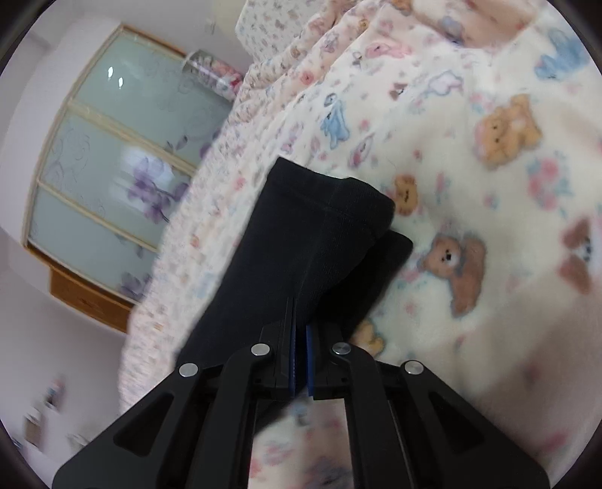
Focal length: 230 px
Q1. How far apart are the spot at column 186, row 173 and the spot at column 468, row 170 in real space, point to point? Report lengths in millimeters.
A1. 2202

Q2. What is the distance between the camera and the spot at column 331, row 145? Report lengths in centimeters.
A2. 19.7

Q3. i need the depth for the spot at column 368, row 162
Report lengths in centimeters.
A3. 15.1

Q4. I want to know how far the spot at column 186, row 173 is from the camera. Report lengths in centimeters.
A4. 187.1

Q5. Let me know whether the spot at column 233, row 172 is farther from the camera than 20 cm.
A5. Yep

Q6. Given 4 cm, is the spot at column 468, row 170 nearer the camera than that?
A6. Nope

